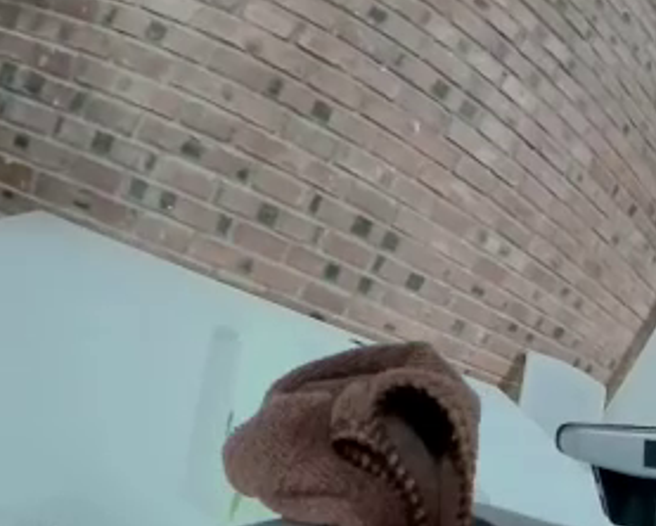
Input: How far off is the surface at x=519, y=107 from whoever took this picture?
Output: The camera is 791 mm from the surface at x=519, y=107.
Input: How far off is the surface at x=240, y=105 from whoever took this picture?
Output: The camera is 717 mm from the surface at x=240, y=105.
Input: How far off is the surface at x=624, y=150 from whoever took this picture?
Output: The camera is 855 mm from the surface at x=624, y=150.
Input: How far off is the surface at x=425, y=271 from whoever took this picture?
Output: The camera is 846 mm from the surface at x=425, y=271.
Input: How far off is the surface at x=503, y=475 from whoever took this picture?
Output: The camera is 441 mm from the surface at x=503, y=475.
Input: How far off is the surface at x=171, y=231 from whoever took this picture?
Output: The camera is 747 mm from the surface at x=171, y=231.
